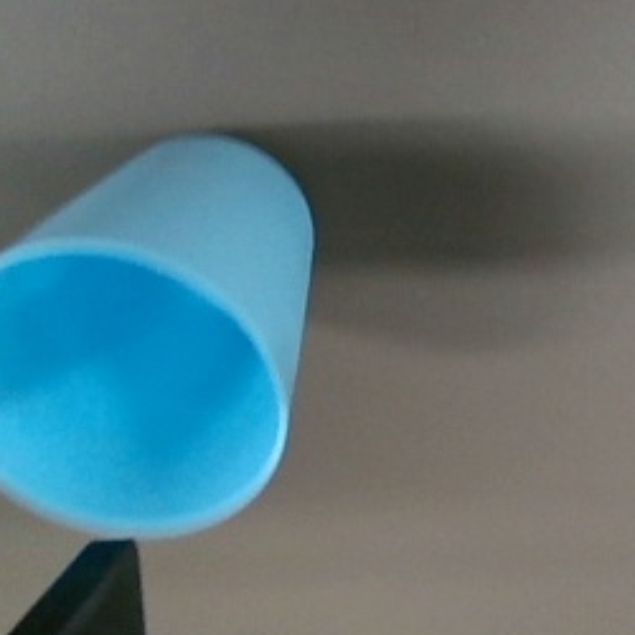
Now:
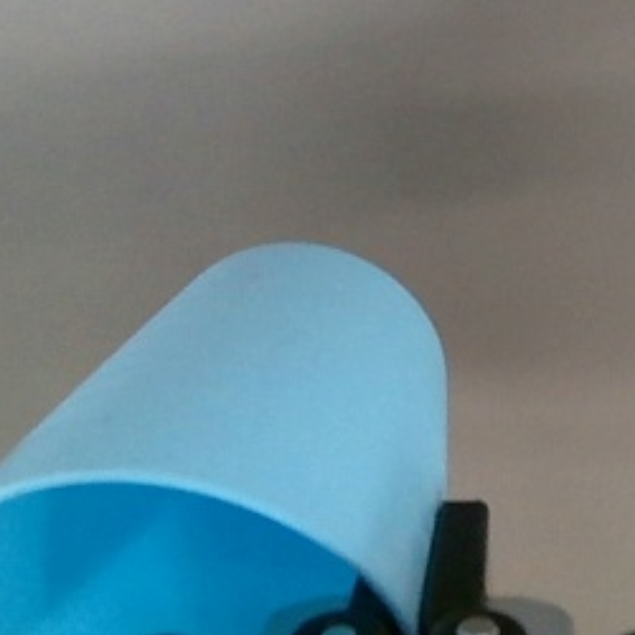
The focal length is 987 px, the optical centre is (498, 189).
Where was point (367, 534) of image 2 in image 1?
moved
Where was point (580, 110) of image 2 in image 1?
out of view
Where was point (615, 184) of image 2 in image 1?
out of view
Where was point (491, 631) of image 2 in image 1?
on the gripper
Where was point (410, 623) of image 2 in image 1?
on the gripper
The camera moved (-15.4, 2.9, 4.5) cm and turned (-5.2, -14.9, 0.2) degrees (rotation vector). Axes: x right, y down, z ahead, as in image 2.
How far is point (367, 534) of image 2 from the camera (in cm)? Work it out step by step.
In image 1: it moved, so can't triangulate
Depth ≈ 12.6 cm
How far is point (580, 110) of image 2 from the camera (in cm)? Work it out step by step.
In image 1: out of view, so can't triangulate
Depth ≈ 29.7 cm
